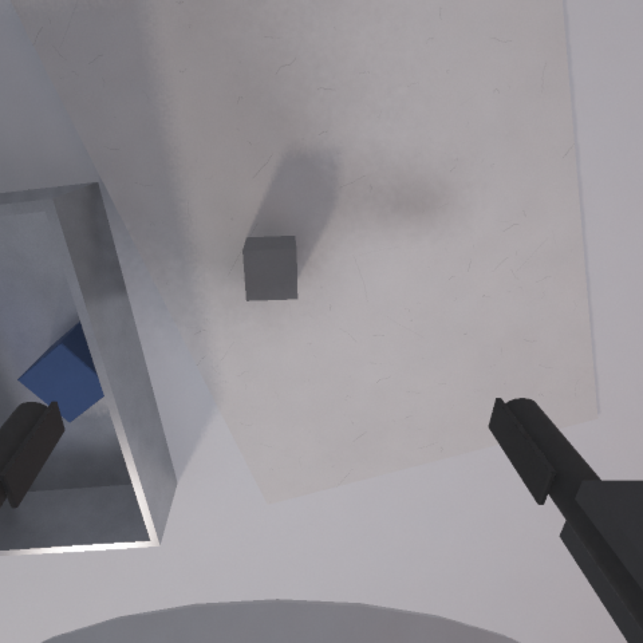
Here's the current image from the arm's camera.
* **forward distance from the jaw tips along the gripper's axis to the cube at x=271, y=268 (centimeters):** 13.0
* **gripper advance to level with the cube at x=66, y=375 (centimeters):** 11.8
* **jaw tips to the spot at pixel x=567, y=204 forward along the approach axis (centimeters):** 15.7
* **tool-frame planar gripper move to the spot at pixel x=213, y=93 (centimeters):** left 3.1, then up 7.2
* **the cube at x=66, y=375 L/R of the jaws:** left
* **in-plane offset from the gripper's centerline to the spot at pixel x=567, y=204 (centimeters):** right 16.0, then up 1.8
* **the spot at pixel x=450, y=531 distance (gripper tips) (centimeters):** 31.3
